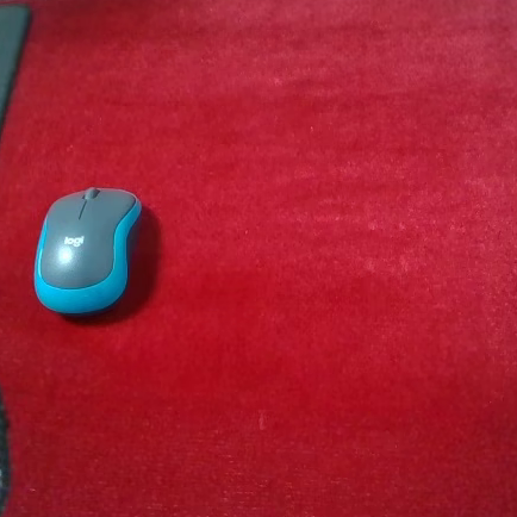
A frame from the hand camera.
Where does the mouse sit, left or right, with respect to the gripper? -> I'd say left.
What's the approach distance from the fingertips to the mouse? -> Roughly 0.297 m ahead of the tips.
